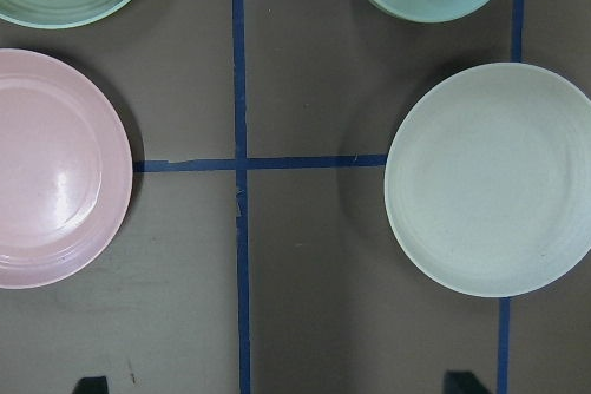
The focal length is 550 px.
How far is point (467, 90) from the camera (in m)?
0.46
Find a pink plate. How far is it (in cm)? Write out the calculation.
Location: (12, 162)
Opposite edges: (11, 50), (11, 287)
Size in the image = 287 − 50 = 237 px
True size ≈ 20.0 cm
Distance = focal length × true size / size in the image = 550 × 20.0 / 237 = 46.4 cm
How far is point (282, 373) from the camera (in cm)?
50.8
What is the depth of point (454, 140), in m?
0.48
